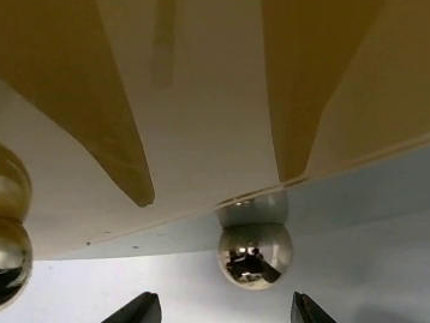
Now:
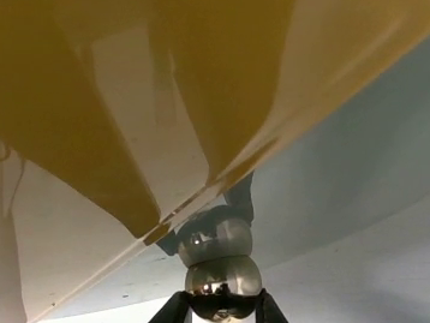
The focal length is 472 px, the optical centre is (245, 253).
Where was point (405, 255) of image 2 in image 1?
[416, 246]
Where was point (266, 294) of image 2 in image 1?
moved
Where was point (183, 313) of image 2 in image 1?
on the gripper
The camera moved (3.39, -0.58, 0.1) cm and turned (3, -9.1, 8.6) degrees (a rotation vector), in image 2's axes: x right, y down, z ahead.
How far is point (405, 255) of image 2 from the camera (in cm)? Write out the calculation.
Match in image 1: (416, 246)
Lens distortion: small
Without the rotation = (416, 246) rotated by (-3, 9.1, -8.6) degrees = (505, 238)
Disparity in x = 505 − 405 = 100 px
Pixels from centre = 505 − 245 = 260 px
Depth = (focal length × move right − pixels from centre × move ahead) / disparity = (472 × 3.39 − 260 × 0.1) / 100 = (1600.08 − 26) / 100 = 1574.08 / 100 = 15.7 cm
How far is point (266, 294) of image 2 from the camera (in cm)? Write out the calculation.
Match in image 1: it moved, so can't triangulate
Depth by eye ≈ 14.4 cm
